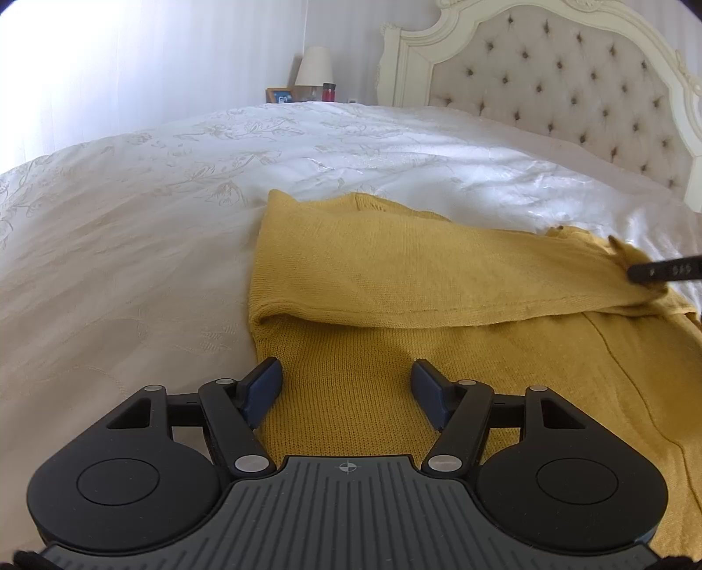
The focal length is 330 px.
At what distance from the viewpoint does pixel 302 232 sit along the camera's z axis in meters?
0.21

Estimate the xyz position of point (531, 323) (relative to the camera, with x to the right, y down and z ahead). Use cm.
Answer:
(11.4, 1.9, 17.7)

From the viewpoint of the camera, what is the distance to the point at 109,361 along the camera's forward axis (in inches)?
4.92

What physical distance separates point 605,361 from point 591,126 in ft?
4.76

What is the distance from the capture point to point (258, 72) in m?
1.42

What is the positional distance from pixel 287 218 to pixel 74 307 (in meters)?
0.16

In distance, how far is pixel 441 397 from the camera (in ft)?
0.33

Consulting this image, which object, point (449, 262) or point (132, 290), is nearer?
point (132, 290)

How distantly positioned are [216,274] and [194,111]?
4.868 feet

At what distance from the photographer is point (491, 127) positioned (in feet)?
3.13

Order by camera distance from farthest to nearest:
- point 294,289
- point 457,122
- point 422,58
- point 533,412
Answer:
1. point 422,58
2. point 457,122
3. point 294,289
4. point 533,412

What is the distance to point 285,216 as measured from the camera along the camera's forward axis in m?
0.22

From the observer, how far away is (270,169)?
14.01 inches

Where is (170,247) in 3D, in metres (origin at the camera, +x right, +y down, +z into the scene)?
(-0.126, -0.033, 0.208)

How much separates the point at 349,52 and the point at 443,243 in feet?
6.03

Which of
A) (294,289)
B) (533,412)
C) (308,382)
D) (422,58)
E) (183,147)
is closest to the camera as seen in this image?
(533,412)

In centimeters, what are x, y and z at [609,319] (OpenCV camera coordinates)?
(19.8, 2.0, 18.7)

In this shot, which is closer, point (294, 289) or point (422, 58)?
point (294, 289)

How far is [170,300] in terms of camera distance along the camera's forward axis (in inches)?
6.50

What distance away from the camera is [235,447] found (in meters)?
0.07

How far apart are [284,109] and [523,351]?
0.79 metres

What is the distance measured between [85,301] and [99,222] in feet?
0.43

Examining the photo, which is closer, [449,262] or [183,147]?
[449,262]
